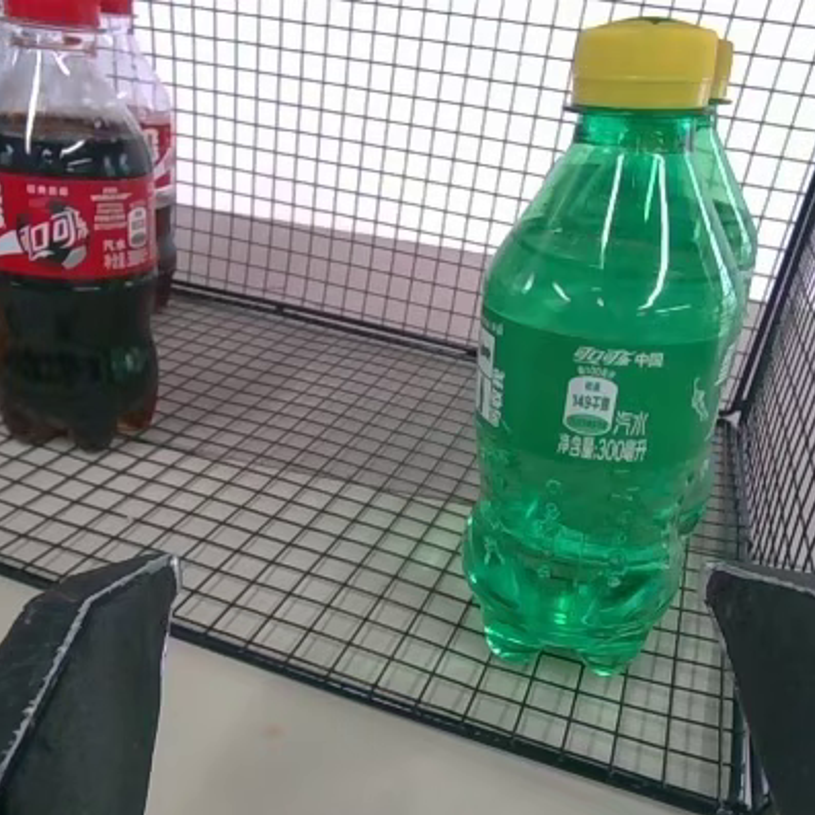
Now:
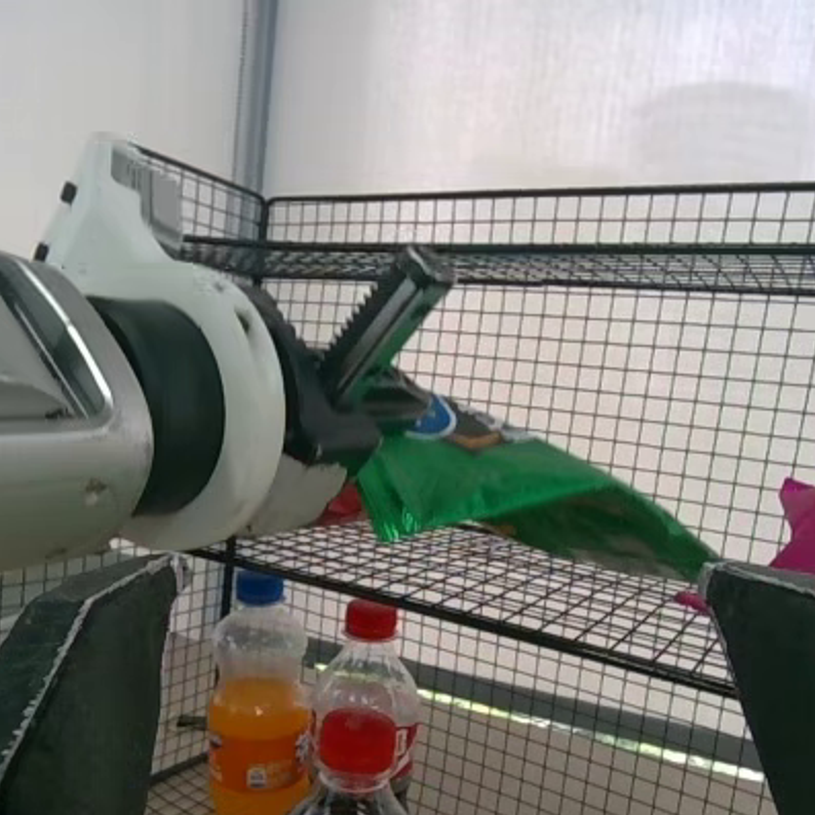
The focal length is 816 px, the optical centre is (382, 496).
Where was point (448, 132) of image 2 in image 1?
out of view
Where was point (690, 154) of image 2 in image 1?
out of view
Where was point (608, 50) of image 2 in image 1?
out of view
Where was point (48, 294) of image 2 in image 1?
out of view
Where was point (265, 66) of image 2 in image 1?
out of view
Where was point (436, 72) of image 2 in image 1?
out of view
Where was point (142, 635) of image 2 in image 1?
on the gripper
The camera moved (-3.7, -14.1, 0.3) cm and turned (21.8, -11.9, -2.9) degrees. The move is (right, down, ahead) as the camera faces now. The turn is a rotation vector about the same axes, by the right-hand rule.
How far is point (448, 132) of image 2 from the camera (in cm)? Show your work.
Match in image 1: out of view, so can't triangulate
Depth ≈ 72.9 cm
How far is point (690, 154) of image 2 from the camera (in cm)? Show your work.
Match in image 1: out of view, so can't triangulate
Depth ≈ 63.4 cm
